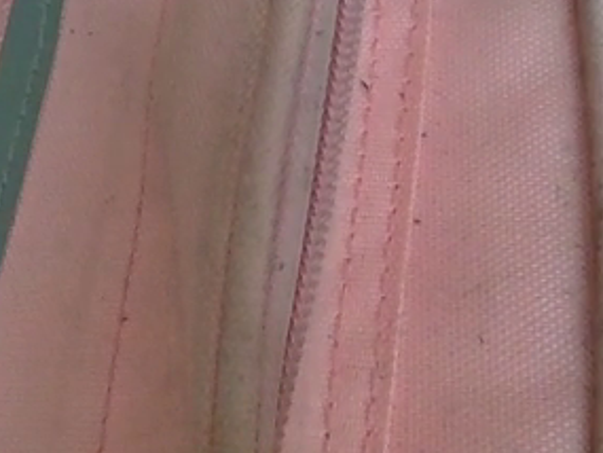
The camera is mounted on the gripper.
What is the true 3D distance from the surface at (261,337) to the surface at (261,430), in millimetres? Roughly is fine.
Roughly 9 mm.
What's the camera depth reading for the surface at (468,125), in millimetres? Roughly is fine.
Roughly 120 mm.
Say the depth of the surface at (261,430). Use millimetres. Roughly is fine.
Roughly 84 mm.
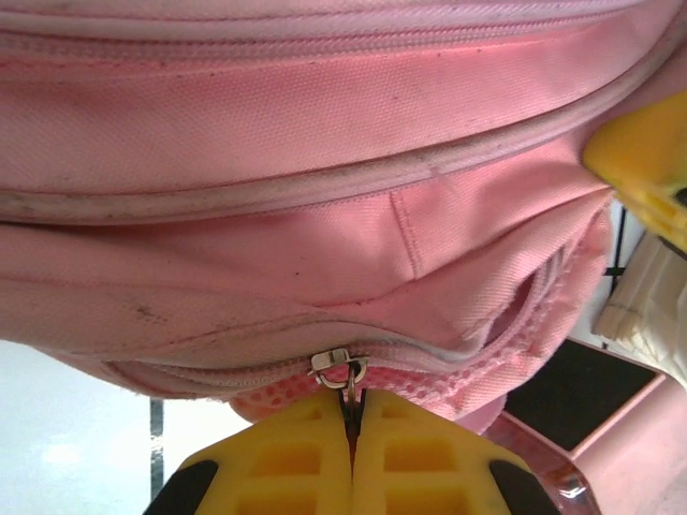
What is the true 3D distance from the surface at (645,333) to the surface at (541,86), in millimetres? Roughly is fine.
Roughly 135 mm.
What's the camera depth reading for the surface at (473,475), in millimetres? Roughly is fine.
Roughly 60 mm.
Say the depth of the surface at (667,428). Use millimetres. Roughly is fine.
Roughly 142 mm.
